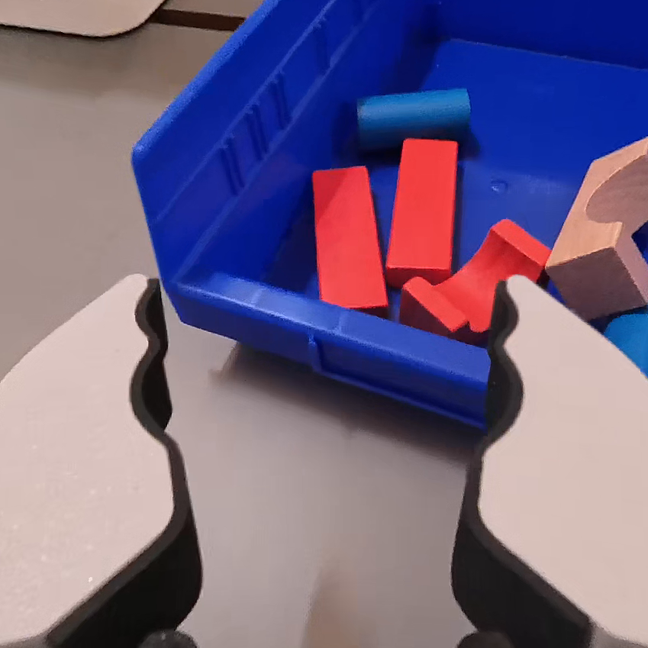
- What depth would a depth sensor at the camera report for point [489, 423] (cm)? A rough figure will do. Digits only.
= 11
- Seen from the camera, which is farther off, point [44, 472] or point [327, 120]?
= point [327, 120]
- Distance from point [327, 120] to point [404, 359] (cm)? A rough figure will do. Digits only.
= 17
- Measure how much further back point [436, 262] is relative to point [404, 359]. (in cm) A rough figure will do. Digits only.
= 7
- From this vantage point, how far off is point [187, 201] (cm)? A rough figure will do. Digits only.
= 23
